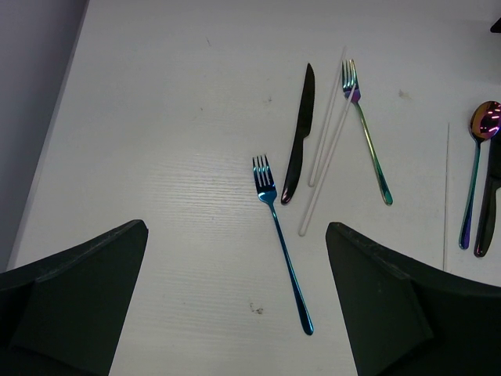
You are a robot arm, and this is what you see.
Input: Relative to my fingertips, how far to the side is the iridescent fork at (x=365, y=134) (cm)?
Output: right 16.4
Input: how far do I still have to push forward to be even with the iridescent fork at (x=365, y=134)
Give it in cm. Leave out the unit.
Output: 24.1
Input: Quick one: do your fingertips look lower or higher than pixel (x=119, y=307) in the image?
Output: higher
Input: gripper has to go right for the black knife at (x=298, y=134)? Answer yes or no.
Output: yes
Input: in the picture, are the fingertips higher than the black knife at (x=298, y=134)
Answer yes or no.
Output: no
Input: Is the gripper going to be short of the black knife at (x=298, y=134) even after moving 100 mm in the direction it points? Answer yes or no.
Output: yes
